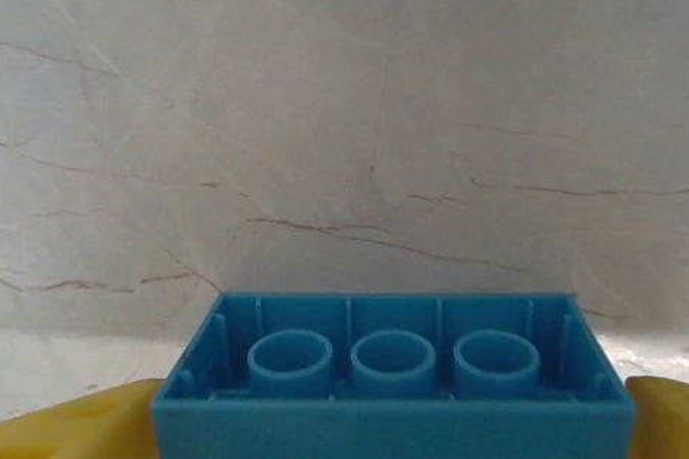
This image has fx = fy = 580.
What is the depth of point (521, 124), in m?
0.094
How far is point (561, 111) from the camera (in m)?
0.093
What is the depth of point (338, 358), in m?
0.101
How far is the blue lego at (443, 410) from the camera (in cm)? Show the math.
Physical size ≈ 6.3 cm
Opposite edges: (152, 410), (634, 410)
Apparent size = 634 - 152 = 482 px
Distance = focal length * physical size / apparent size = 580 * 6.3 / 482 = 7.6 cm
